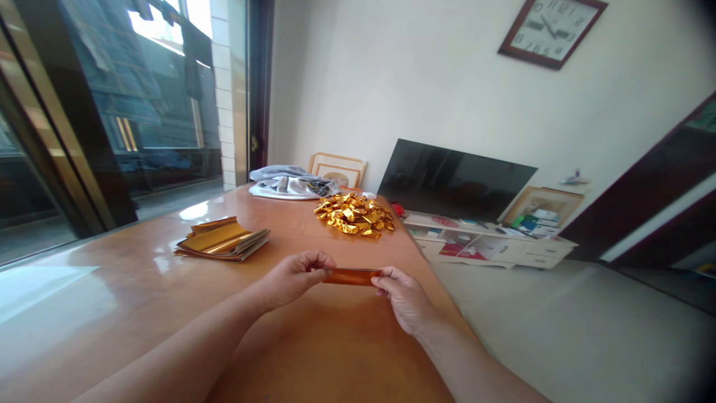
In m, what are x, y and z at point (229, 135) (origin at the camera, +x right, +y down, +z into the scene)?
(-0.904, -0.656, 1.243)

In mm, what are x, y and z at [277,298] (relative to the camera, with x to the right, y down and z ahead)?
(-109, 160, 236)

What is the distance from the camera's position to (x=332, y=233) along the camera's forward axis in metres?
0.657

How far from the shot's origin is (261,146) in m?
1.298

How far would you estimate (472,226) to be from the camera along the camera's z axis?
1715mm

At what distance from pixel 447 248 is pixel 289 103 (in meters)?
2.270

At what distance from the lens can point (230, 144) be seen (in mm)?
1277

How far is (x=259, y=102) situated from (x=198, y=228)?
1.199 m

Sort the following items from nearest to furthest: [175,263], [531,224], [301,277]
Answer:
[301,277] → [175,263] → [531,224]

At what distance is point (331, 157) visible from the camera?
5.199 ft

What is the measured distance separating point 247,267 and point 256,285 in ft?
0.625

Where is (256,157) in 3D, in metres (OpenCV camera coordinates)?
(-0.761, -0.484, 1.322)

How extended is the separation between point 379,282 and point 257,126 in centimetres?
146.1

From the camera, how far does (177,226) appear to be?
1.633 feet

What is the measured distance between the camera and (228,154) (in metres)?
1.333

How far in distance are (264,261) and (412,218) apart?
53.60 inches

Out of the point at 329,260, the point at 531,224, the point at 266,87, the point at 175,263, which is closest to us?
the point at 329,260

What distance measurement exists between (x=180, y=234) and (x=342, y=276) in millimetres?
458

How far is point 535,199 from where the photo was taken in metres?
1.908

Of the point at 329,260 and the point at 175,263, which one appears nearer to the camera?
the point at 329,260

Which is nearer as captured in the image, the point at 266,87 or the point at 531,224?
the point at 266,87

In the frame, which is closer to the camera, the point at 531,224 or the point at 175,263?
the point at 175,263

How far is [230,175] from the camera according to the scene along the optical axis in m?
1.424
